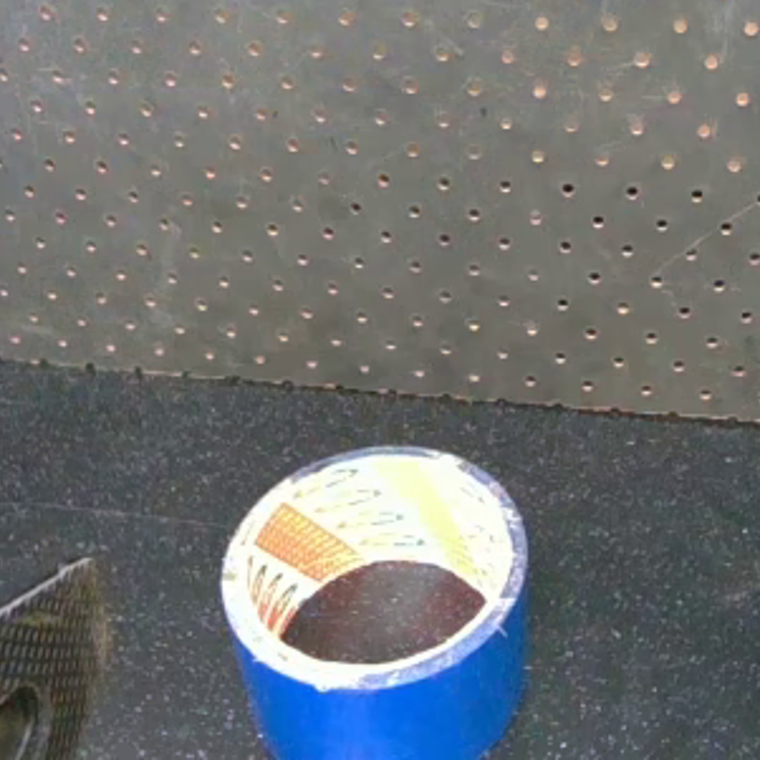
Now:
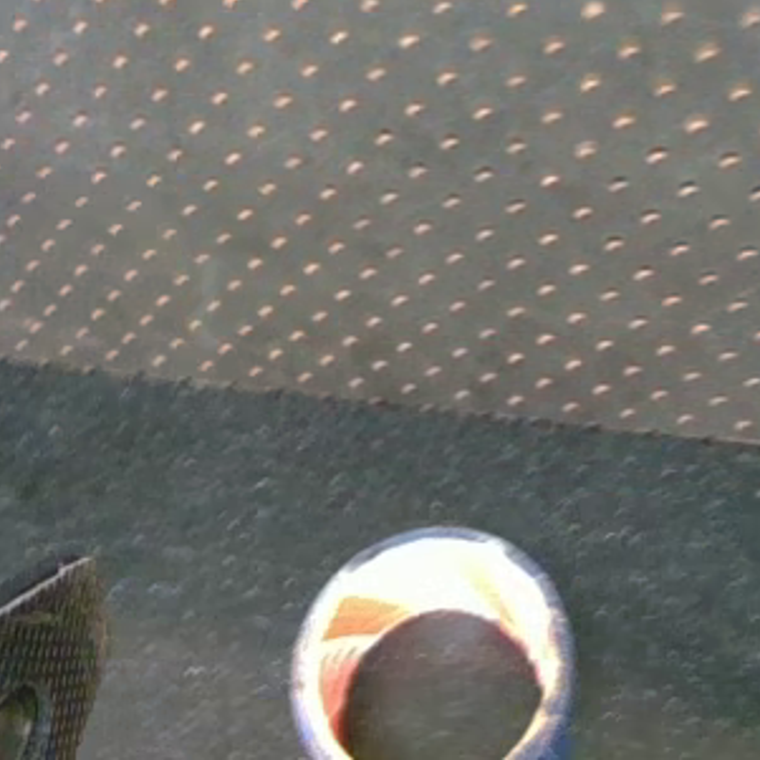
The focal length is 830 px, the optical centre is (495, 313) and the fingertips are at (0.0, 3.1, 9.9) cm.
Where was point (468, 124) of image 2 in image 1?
[429, 70]
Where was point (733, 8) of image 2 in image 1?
out of view
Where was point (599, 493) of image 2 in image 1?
[560, 461]
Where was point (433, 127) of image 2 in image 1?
[396, 74]
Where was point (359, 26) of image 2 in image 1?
out of view
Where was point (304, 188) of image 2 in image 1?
[270, 143]
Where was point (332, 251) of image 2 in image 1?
[294, 211]
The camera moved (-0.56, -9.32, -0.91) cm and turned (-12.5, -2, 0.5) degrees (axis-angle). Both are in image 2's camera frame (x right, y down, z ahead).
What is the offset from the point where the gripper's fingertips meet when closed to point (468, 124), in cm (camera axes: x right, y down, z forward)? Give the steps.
Match in image 1: (429, 70)
Lens distortion: small
Corrected for the turn = (429, 70) rotated by (12.5, 2, -0.5) degrees = (450, -142)
Shift in y = -142 - 124 = -266 px
Pixels from centre = -142 - 313 = -455 px
Depth = (focal length * move down - pixels from centre * move ahead) / shift = (830 * (-9.32) - (-455) * (-0.91)) / (-266) = (-7735.6 - 414.05) / (-266) = -8149.65 / (-266) = 30.6 cm
Right of the camera = (x - centre x) * depth / focal length = (468 - 495) * 30.6 / 830 = -1.0 cm
Down from the camera = (y - centre y) * depth / focal length = (124 - 313) * 30.6 / 830 = -7.0 cm
Offset = (right, down, depth) - fingertips = (-1.0, -7.0, 30.6) - (0.0, 3.1, 9.9) = (-1.0, -10.1, 20.7) cm
Between the fingers? no
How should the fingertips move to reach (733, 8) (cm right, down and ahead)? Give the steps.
Match in image 1: out of view, so can't triangulate
Estimated depth ≈ 26.1 cm
Right of the camera = (x - centre x) * depth / focal length = (733 - 495) * 26.1 / 830 = 7.5 cm
Down from the camera = (y - centre y) * depth / focal length = (8 - 313) * 26.1 / 830 = -9.6 cm
Offset = (right, down, depth) - fingertips = (7.5, -9.6, 26.1) - (0.0, 3.1, 9.9) = (7.5, -12.7, 16.2) cm
Between the fingers? no
